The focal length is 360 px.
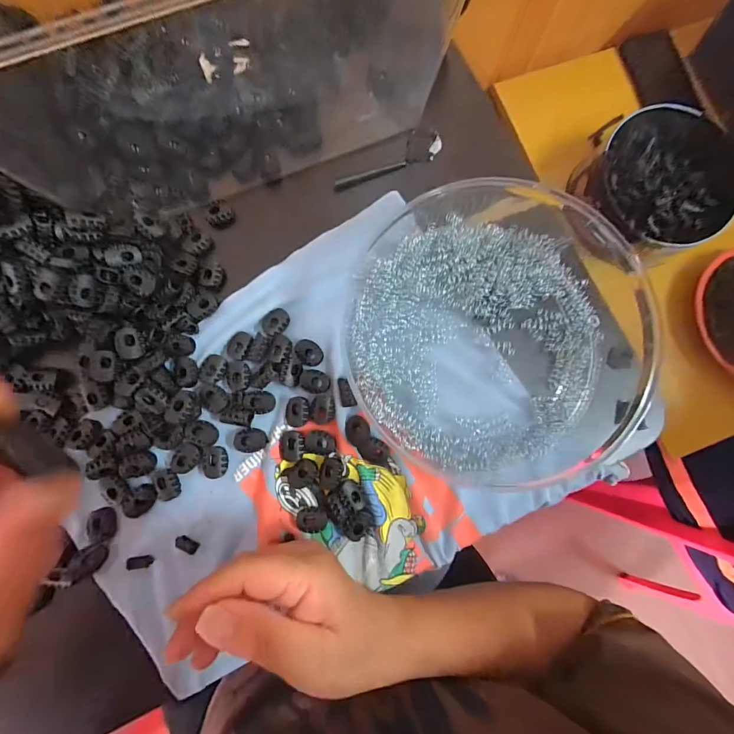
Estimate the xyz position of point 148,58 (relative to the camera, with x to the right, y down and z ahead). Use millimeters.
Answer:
(-166, -234, 275)

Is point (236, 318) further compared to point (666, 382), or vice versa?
point (666, 382)

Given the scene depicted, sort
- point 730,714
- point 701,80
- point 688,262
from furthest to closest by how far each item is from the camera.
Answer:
point 701,80 > point 688,262 > point 730,714

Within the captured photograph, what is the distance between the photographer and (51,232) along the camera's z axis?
242mm

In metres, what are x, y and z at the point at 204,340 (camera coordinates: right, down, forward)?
(-0.122, -0.020, 0.272)

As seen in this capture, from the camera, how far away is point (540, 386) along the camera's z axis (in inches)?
10.40

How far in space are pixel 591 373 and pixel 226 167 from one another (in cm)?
32.7

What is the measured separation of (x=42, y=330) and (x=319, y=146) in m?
0.253

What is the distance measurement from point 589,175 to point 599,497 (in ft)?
2.239

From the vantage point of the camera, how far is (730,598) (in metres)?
0.625

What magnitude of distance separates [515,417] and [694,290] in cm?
42.3

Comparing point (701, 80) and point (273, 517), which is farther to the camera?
point (701, 80)

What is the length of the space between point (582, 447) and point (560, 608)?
0.437 feet

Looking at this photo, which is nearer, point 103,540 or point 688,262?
point 103,540

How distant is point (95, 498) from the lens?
0.832 feet

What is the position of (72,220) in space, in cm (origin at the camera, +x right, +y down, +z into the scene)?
(-18.9, -9.4, 23.3)

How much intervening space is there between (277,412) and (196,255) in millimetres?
137

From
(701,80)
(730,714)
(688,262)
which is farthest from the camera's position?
(701,80)

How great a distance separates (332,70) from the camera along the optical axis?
0.311 m

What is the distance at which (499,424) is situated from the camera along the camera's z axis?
0.260m

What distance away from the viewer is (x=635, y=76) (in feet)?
2.095

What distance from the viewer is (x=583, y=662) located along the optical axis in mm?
254

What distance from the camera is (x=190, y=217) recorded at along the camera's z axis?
287 millimetres
